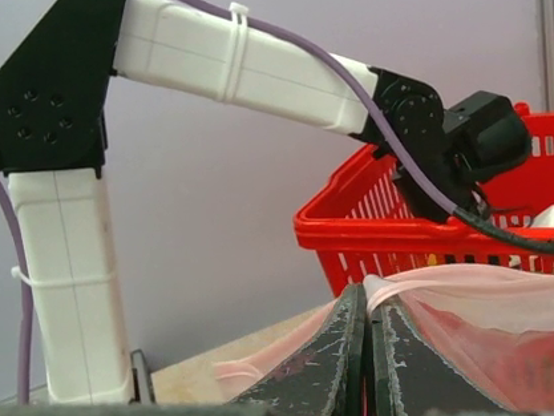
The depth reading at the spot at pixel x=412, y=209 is 0.463 meters.
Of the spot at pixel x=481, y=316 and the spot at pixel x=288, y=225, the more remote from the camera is the spot at pixel x=288, y=225.
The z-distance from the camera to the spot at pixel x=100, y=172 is 0.407 meters.
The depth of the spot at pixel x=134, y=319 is 0.811 meters.
